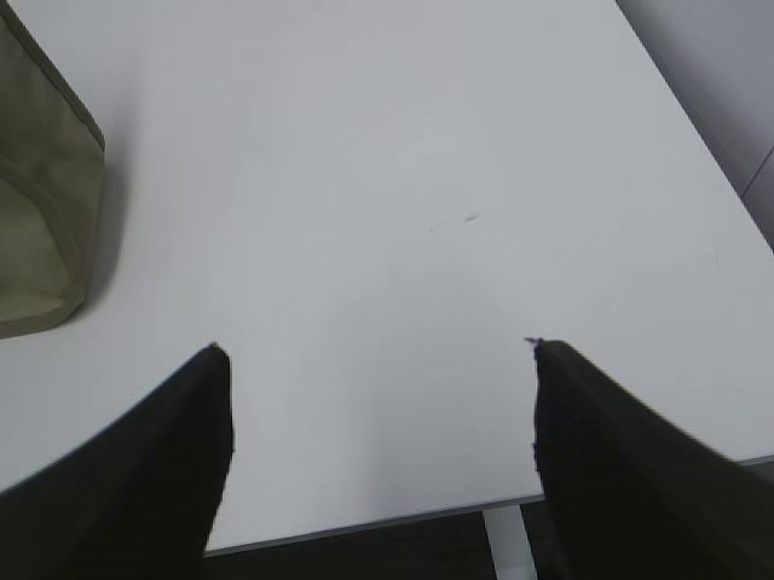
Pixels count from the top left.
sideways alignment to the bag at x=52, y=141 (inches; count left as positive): +8.3
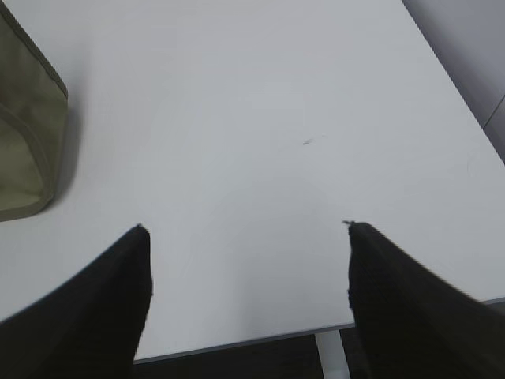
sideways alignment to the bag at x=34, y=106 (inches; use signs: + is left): +8.3
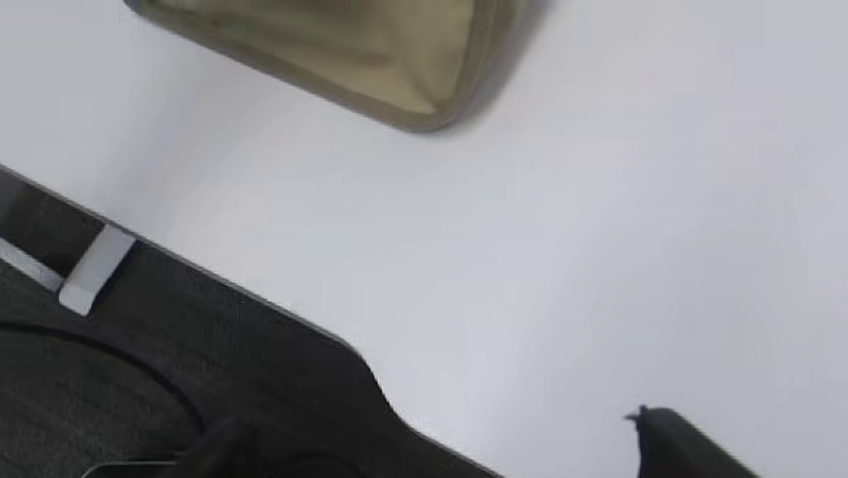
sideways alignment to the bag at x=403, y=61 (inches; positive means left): +0.7
